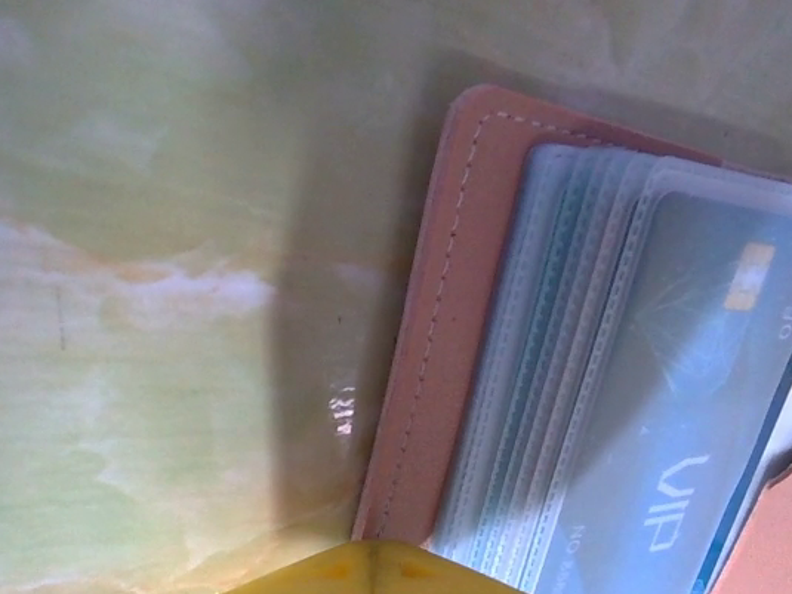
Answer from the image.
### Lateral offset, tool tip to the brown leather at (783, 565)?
10.3 centimetres to the right

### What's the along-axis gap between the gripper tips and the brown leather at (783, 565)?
approximately 3.3 centimetres

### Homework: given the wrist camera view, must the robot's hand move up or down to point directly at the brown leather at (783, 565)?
down

